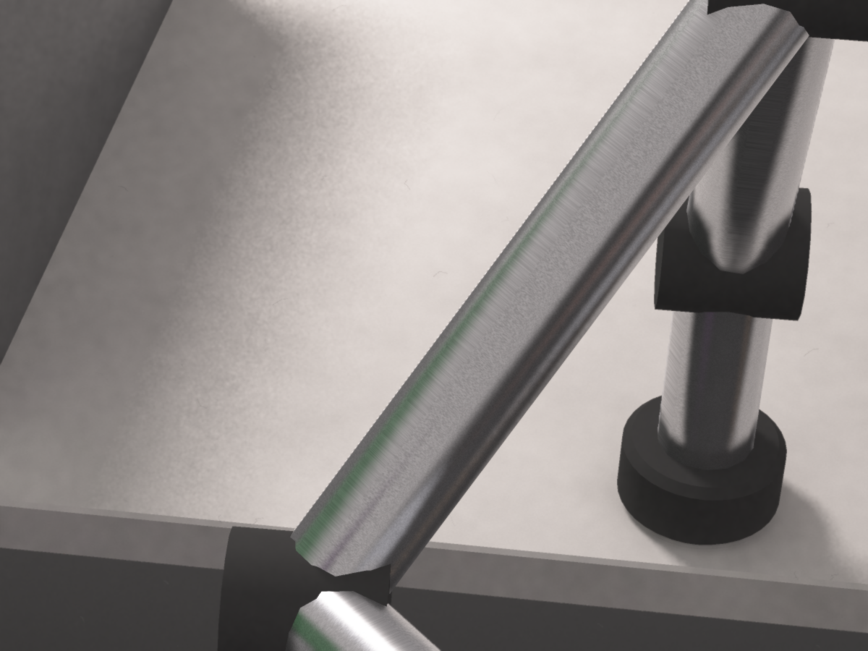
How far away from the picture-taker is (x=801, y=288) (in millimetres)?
1332

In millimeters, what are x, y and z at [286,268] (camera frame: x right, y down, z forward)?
(-73, -28, 1559)

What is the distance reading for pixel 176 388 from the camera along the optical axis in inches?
58.50

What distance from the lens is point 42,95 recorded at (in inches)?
58.62

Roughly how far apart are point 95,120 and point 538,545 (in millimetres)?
350

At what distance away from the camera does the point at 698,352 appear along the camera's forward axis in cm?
136.9

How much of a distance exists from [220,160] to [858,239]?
1.074ft

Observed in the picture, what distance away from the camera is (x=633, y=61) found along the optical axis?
5.619 ft

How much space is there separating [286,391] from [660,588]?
0.670 feet

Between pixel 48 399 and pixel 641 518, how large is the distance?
283 mm

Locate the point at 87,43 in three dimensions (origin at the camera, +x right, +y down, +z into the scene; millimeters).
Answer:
(-170, -139, 1560)

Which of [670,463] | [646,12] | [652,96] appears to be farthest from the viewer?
[646,12]

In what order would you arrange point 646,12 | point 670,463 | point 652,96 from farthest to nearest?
point 646,12, point 670,463, point 652,96

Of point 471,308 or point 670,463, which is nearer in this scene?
point 471,308

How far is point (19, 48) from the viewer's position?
1.435 metres

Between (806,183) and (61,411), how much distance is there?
41.6 cm

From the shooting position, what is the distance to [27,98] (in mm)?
1464

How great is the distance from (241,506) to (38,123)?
21.3cm

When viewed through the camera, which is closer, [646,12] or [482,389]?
[482,389]

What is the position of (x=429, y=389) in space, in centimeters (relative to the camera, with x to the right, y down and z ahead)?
(-0.2, 2.4, 116.7)

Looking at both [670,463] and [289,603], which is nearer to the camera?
[289,603]

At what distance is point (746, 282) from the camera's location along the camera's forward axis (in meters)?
1.332

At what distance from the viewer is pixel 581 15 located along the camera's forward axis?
5.723 feet
